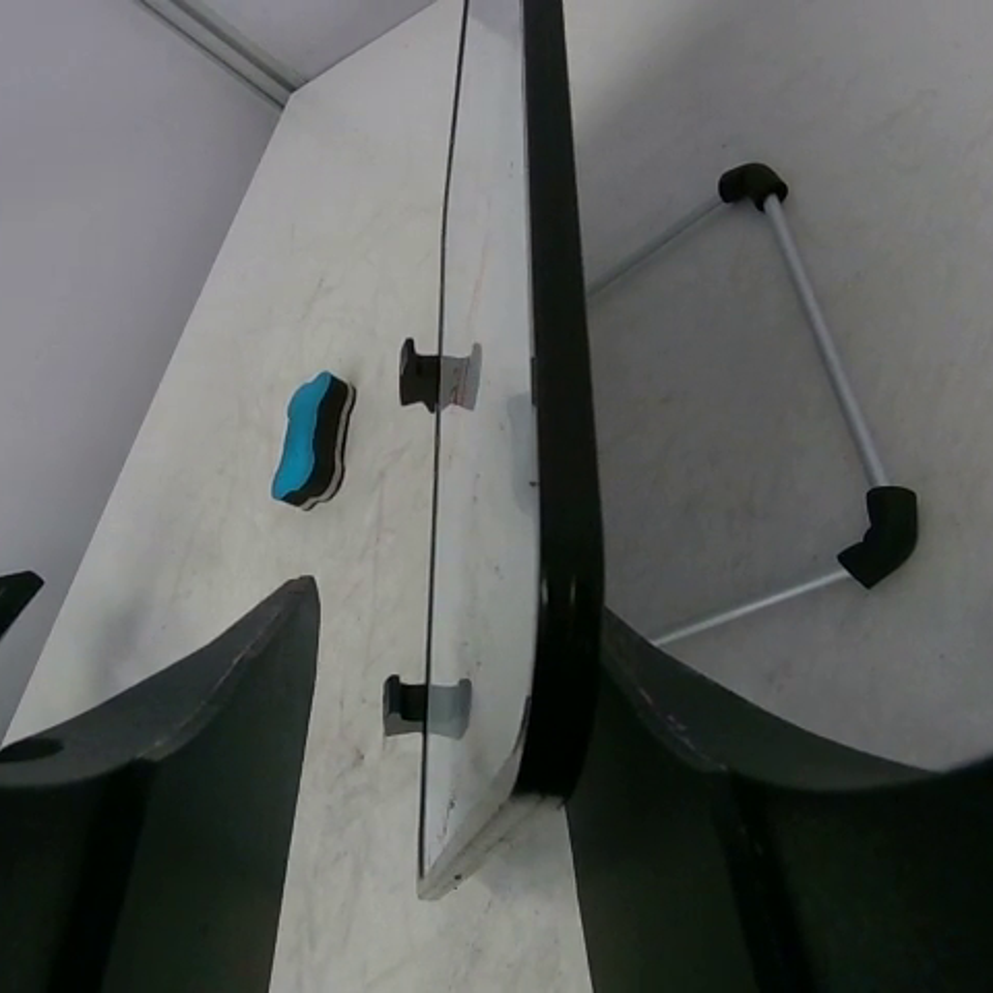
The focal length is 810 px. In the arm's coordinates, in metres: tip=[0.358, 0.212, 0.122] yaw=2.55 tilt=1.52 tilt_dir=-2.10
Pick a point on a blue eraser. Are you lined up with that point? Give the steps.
Blue eraser: at (311, 470)
Where the gripper would land if lowered vertically: (731, 733)
Gap right in the image ≈ -0.184 m
Gap up in the image ≈ 0.177 m
Image right, in the arm's axes = (cos(yaw), sin(yaw)) = (cos(2.55), sin(2.55)) = (-0.830, 0.558)
Image up, in the arm's axes = (-sin(yaw), cos(yaw)) = (-0.558, -0.830)
Move = gap right × image right + gap up × image up = -0.184 × (-0.830, 0.558) + 0.177 × (-0.558, -0.830) = (0.054, -0.250) m
New position = tip + move = (0.358, 0.212) + (0.054, -0.250) = (0.412, -0.038) m
Distance to move = √(0.054² + (-0.250)²) = 0.256 m
Lined up (within 0.02 m)? 0.256 ≥ 0.02, so no
